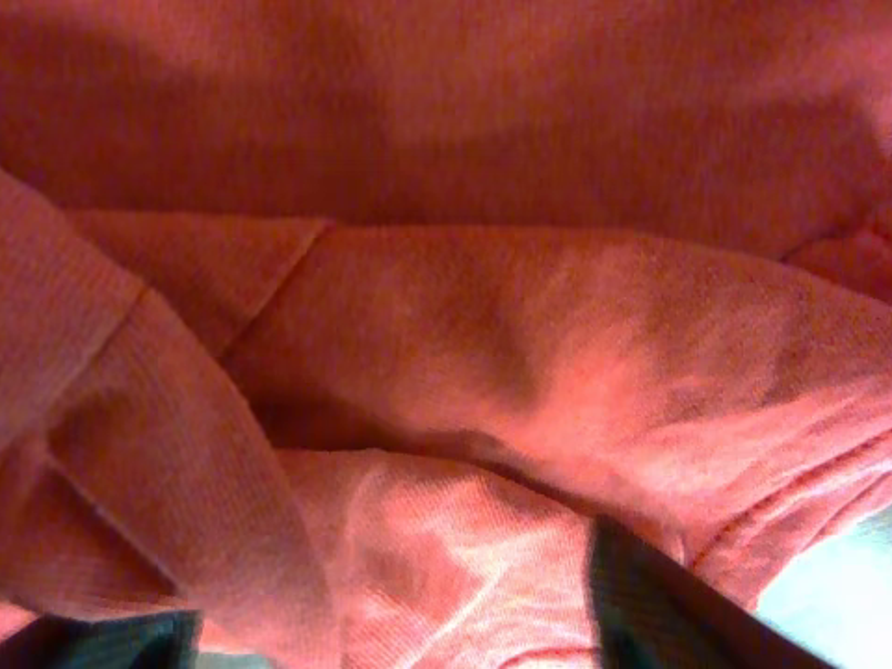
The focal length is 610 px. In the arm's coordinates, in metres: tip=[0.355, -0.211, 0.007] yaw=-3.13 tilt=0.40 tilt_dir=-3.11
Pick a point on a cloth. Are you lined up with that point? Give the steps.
Cloth: pixel (318, 290)
Spot straight below the gripper: (374, 517)
Offset right in the picture ≈ -0.007 m
Offset up in the picture ≈ 0.040 m
Picture right, in the arm's axes = (cos(yaw), sin(yaw)) = (cos(-3.13), sin(-3.13)) = (-1.000, -0.012)
Picture up, in the arm's axes = (-sin(yaw), cos(yaw)) = (0.012, -1.000)
Move = offset right × picture right + offset up × picture up = -0.007 × (-1.000, -0.012) + 0.040 × (0.012, -1.000) = (0.007, -0.040) m
New position = tip + move = (0.355, -0.211) + (0.007, -0.040) = (0.362, -0.251) m
Length of the move = √(0.007² + (-0.040)²) = 0.041 m
Lined up (within 0.02 m)? 0.041 ≥ 0.02, so no
